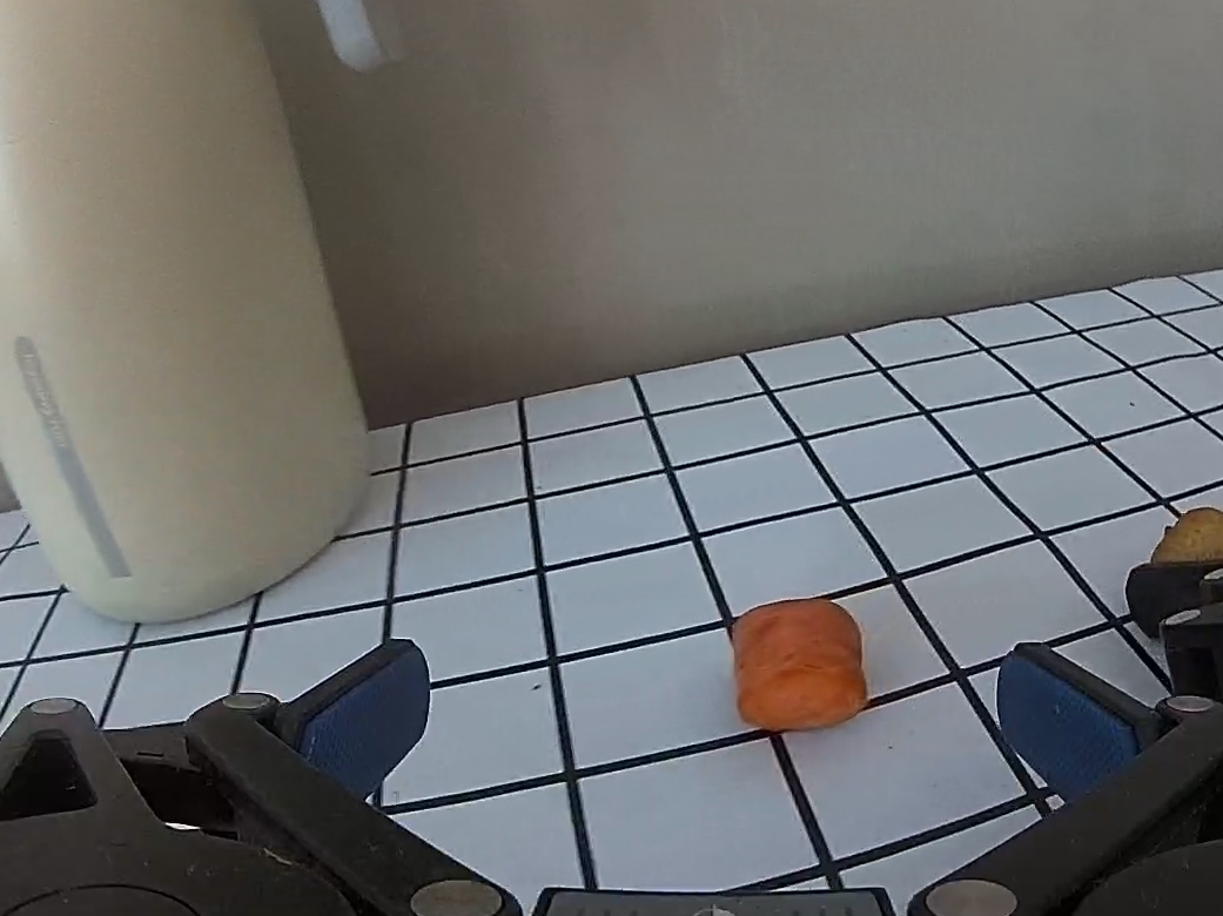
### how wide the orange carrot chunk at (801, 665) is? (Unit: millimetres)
29 mm

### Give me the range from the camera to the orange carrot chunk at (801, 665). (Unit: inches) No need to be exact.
7 in

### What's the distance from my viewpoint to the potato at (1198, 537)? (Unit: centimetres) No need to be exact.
21 cm

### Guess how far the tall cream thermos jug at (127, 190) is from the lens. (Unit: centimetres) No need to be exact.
19 cm

